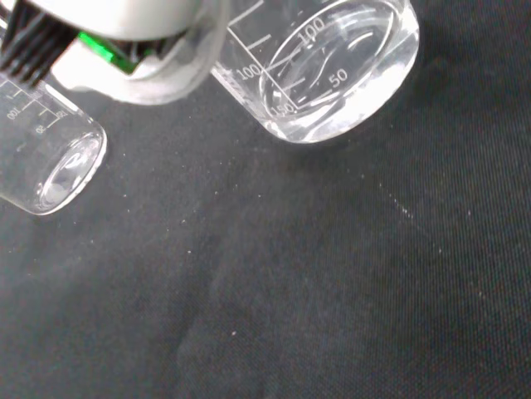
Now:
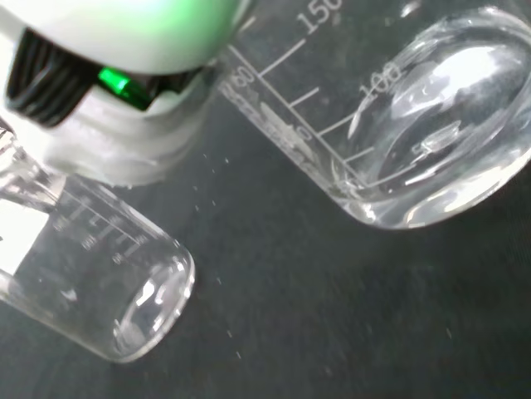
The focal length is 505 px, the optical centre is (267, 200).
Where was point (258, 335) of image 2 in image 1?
[144, 197]
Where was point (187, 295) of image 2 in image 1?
[98, 165]
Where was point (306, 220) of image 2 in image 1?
[196, 111]
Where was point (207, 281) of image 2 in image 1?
[115, 155]
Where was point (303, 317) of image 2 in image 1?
[176, 184]
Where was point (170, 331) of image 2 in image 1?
[81, 192]
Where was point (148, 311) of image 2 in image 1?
[66, 177]
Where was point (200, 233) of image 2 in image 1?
[117, 115]
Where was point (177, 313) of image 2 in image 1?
[88, 179]
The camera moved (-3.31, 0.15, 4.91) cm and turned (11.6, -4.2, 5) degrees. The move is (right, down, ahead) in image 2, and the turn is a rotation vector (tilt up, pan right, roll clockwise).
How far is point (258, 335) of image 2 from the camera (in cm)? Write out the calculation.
Same point in image 1: (144, 197)
Lens distortion: small
Without the rotation = (144, 197) rotated by (-11.6, 4.2, -5) degrees = (185, 309)
Disparity in x = 185 - 258 = -73 px
Pixels from centre = 185 - 267 = -82 px
Depth = (focal length × move right - pixels from centre × move ahead) / disparity = (505 × (-3.31) - (-82) × 4.91) / (-73) = (-1671.55 - (-402.62)) / (-73) = -1268.93 / (-73) = 17.4 cm
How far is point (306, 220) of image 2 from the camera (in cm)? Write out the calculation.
Same point in image 1: (196, 111)
Lens distortion: small
Without the rotation = (196, 111) rotated by (-11.6, 4.2, -5) degrees = (231, 219)
Disparity in x = 231 - 306 = -75 px
Pixels from centre = 231 - 267 = -36 px
Depth = (focal length × move right - pixels from centre × move ahead) / disparity = (505 × (-3.31) - (-36) × 4.91) / (-75) = (-1671.55 - (-176.76)) / (-75) = -1494.79 / (-75) = 19.9 cm
